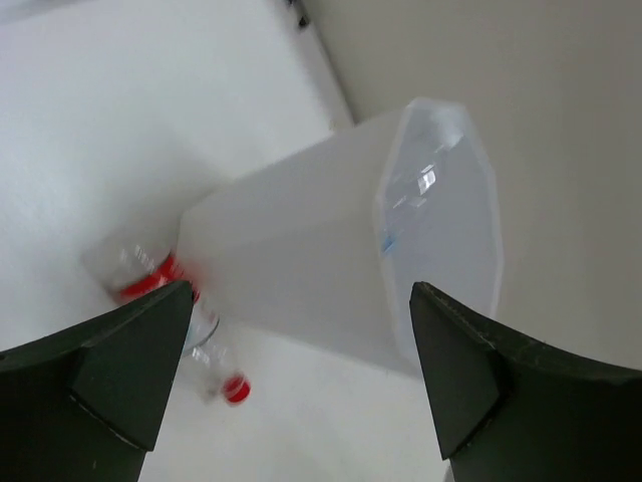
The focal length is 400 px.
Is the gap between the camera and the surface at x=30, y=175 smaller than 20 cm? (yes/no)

no

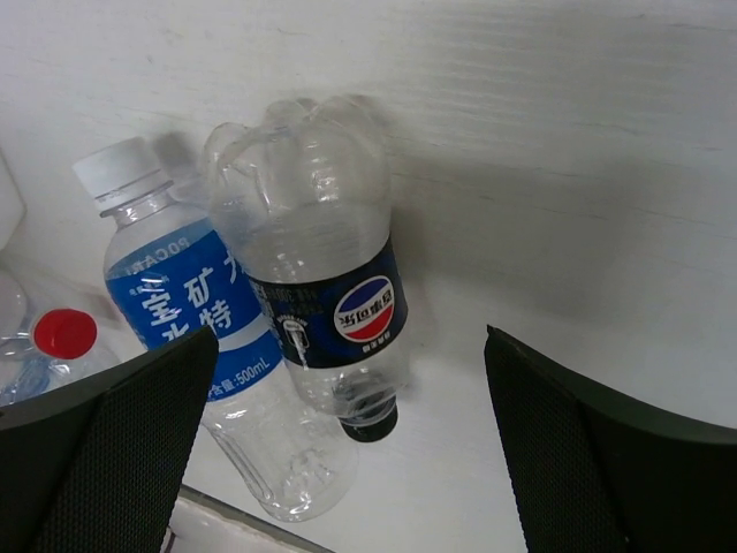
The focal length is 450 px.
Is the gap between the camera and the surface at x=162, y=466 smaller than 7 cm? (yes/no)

no

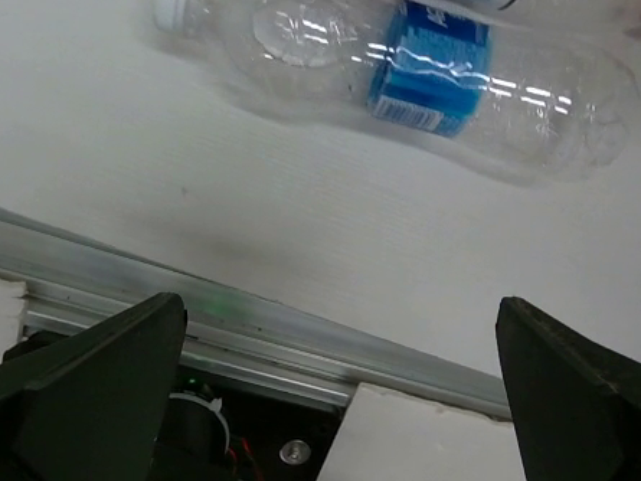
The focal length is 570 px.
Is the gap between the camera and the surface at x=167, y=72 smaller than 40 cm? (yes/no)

yes

